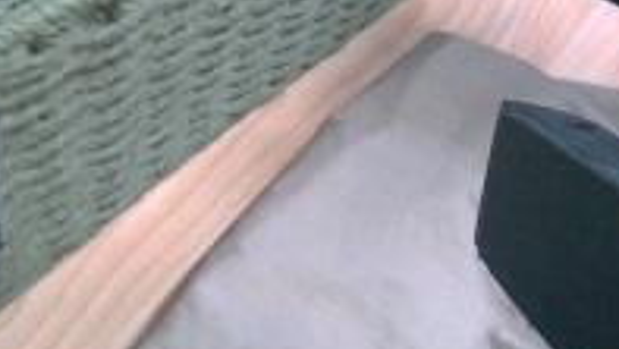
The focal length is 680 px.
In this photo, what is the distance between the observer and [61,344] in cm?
22.3

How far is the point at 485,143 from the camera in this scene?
0.331 meters

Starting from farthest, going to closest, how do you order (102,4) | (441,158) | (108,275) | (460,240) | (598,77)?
(598,77) > (441,158) > (460,240) > (108,275) > (102,4)

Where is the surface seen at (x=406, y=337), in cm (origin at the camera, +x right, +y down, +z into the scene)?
(3.3, 5.8, 26.1)

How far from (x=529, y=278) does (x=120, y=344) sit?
167mm

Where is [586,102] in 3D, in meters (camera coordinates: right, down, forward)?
(0.122, -0.034, 0.335)

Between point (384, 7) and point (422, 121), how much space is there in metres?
0.085

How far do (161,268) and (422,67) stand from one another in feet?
0.516

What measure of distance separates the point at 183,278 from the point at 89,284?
3.5 cm

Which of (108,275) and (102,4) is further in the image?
(108,275)

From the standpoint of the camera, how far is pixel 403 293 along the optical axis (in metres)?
0.273

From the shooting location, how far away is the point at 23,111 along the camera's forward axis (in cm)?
16.7

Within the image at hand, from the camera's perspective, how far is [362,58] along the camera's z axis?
1.183 feet

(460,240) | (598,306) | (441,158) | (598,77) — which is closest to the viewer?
(598,306)

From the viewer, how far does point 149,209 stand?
0.266 meters

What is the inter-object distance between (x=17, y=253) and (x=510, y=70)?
0.236 m

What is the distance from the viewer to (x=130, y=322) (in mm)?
236

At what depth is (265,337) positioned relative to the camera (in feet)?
0.772

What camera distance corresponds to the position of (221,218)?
274 mm

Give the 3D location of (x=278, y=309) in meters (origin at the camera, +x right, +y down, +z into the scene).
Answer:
(-0.012, 0.047, 0.245)

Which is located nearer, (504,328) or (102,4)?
(102,4)

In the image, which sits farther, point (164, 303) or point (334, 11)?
point (334, 11)

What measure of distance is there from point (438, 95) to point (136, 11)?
0.587 feet
